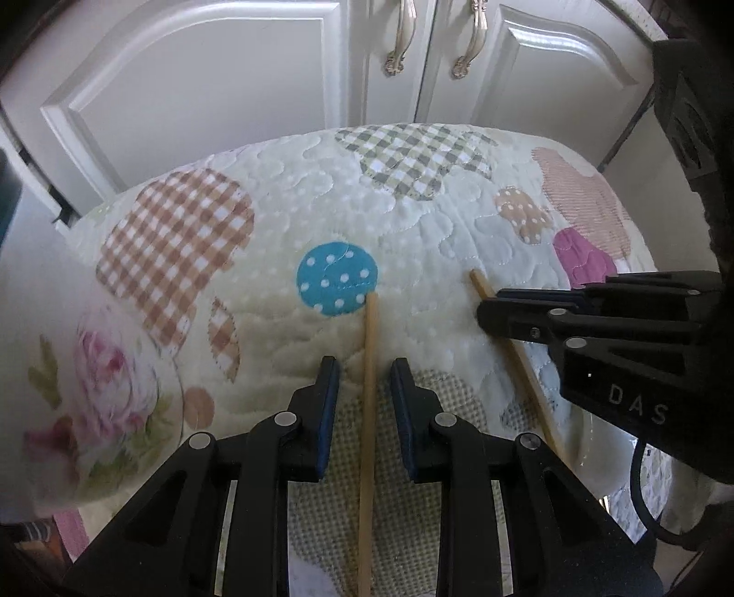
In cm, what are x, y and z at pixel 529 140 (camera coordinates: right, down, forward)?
(16.4, -15.7, 21.0)

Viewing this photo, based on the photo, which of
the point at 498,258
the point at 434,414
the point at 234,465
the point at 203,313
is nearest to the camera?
the point at 234,465

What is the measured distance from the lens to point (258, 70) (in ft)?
0.562

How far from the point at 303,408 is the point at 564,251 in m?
0.190

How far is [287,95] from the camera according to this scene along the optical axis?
204mm

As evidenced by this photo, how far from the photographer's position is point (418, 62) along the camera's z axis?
19.6 centimetres

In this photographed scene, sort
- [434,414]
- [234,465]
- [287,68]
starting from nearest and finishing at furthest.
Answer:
[234,465]
[434,414]
[287,68]

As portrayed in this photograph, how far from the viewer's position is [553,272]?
152 mm

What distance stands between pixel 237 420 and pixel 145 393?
0.059 metres

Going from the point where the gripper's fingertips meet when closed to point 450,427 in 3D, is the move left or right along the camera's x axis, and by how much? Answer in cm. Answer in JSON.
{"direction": "right", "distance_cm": 2.6}

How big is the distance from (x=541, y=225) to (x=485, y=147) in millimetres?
81

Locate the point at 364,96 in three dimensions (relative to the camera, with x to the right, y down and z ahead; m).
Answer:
(0.002, -0.202, 0.228)

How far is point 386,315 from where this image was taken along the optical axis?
5.35 inches

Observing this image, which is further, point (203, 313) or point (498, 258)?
point (498, 258)

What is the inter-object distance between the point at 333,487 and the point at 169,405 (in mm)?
90

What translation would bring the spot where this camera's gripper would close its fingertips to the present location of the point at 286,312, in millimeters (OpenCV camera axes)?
(-37, -29, 3)

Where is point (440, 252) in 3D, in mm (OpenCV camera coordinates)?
(43, -27, 152)

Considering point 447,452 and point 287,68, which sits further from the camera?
point 287,68

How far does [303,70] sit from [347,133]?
0.284 feet

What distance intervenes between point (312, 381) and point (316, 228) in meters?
0.083

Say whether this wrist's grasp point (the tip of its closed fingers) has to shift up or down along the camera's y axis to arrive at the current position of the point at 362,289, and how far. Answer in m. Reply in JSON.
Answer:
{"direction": "up", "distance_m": 0.040}

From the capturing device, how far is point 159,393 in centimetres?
11.3

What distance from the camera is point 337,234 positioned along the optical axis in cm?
15.2

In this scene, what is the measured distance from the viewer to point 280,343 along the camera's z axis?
12.8 cm

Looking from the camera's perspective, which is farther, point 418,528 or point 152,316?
point 152,316

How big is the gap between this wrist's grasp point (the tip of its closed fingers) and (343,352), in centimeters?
1.4

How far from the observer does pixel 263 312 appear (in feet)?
0.438
